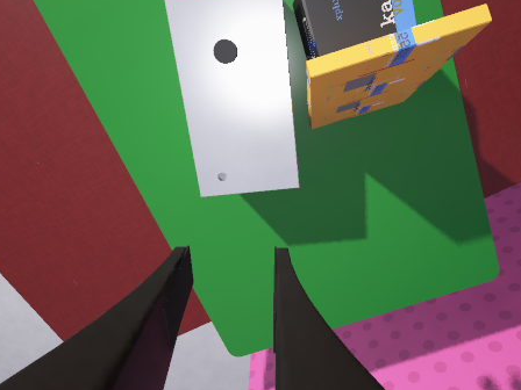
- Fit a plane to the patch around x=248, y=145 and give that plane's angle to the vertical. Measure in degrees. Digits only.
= 90
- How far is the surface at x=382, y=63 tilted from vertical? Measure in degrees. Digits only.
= 22
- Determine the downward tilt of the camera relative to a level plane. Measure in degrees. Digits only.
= 67
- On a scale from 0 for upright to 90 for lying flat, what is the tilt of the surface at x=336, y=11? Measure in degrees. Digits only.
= 90
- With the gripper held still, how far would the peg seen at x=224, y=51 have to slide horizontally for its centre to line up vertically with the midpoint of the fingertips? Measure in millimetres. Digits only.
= 70
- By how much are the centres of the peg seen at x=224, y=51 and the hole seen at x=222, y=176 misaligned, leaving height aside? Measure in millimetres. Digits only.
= 80
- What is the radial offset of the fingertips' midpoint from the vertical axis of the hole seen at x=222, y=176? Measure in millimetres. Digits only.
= 24
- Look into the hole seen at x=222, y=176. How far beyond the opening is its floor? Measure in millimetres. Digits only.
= 4
